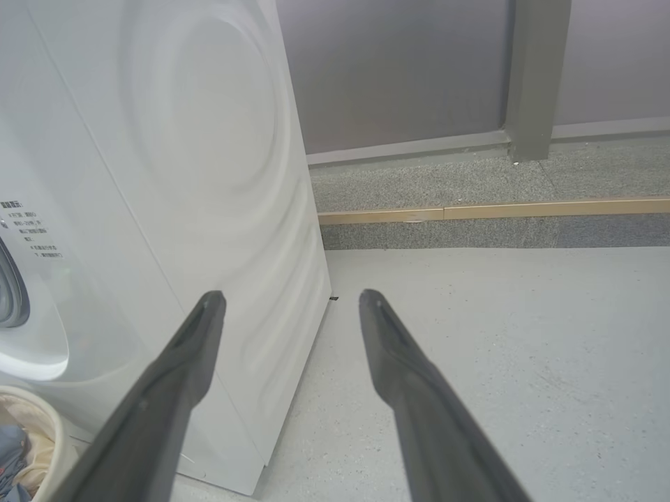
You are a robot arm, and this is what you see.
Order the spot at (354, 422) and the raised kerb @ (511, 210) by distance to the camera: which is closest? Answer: spot at (354, 422)
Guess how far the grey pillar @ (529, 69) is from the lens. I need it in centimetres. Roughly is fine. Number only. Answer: 84
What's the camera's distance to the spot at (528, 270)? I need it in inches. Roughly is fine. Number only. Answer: 31
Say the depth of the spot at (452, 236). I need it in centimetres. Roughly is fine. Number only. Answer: 86
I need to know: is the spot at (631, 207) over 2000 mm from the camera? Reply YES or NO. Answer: NO
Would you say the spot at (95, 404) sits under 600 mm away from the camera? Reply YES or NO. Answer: YES
